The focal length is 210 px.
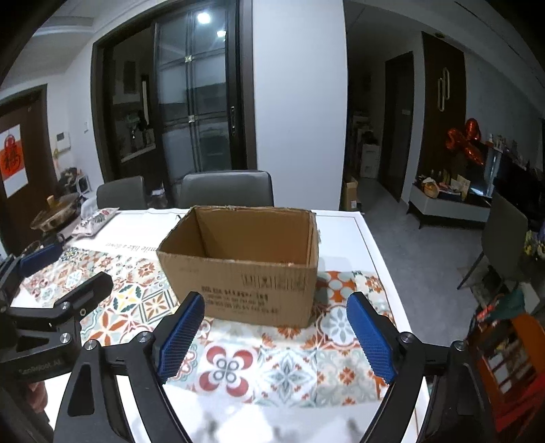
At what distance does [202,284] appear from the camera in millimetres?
287

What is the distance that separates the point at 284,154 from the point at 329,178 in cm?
34.2

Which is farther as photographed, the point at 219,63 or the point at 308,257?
the point at 219,63

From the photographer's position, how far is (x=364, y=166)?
3.164 m

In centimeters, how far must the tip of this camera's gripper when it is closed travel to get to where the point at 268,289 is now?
14.8

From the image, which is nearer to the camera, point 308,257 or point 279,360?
point 279,360

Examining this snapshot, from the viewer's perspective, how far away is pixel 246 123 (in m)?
1.221

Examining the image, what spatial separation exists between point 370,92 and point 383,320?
4082 millimetres

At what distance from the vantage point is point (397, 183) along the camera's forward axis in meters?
2.499

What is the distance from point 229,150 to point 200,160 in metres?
0.264

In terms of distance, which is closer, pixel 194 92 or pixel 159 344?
pixel 159 344

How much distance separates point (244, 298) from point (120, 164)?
7.208 ft

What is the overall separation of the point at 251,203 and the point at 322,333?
0.526 meters

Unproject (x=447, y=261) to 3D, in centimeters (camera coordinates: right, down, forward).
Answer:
(156.6, 24.5, 142.6)

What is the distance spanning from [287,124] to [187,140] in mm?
785

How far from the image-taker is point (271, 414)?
206mm

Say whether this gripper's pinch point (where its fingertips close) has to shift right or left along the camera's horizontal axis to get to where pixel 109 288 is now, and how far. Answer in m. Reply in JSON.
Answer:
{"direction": "left", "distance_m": 0.117}

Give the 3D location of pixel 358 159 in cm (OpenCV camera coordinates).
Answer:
(140.4, -127.6, 322.7)

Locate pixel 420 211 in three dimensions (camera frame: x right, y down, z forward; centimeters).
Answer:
(158.6, -25.8, 190.4)

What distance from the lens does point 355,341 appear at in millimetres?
298

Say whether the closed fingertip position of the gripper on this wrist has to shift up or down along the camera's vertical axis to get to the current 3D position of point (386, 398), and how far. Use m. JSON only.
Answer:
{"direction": "down", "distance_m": 0.019}

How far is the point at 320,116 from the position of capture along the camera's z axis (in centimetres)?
115.3

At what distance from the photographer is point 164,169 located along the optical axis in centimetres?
152.7

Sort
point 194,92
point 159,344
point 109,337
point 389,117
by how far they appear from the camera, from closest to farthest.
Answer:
1. point 159,344
2. point 109,337
3. point 194,92
4. point 389,117

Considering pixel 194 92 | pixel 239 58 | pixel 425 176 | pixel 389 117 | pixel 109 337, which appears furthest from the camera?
pixel 389 117

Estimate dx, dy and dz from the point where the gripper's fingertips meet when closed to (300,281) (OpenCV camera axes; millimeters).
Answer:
(30, 22, 127)

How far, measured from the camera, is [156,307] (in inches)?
14.14
